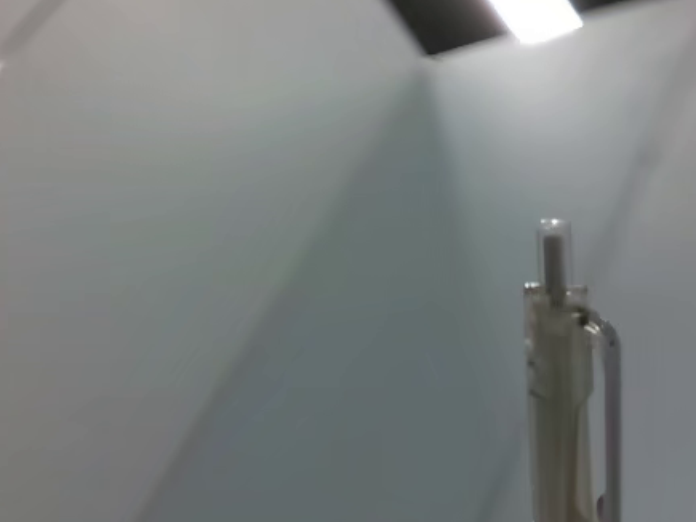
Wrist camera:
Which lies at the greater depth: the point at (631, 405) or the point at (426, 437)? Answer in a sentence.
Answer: Of the point at (631, 405) and the point at (426, 437), the one sitting further away is the point at (426, 437).
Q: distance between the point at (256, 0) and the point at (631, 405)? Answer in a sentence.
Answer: Measured in 3D, the distance from the point at (256, 0) to the point at (631, 405) is 24.8 inches.
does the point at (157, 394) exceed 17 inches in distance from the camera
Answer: yes
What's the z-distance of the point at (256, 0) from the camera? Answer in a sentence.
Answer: From where the picture was taken, the point at (256, 0) is about 41.8 inches away.
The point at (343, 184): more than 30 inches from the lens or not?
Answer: yes
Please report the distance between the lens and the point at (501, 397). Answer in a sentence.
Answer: The point at (501, 397) is at a depth of 28.9 inches.
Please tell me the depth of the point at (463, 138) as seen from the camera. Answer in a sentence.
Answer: Looking through the camera, the point at (463, 138) is about 40.1 inches away.
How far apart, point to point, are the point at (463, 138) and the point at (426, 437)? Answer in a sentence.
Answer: The direct distance between the point at (463, 138) and the point at (426, 437) works out to 14.9 inches.
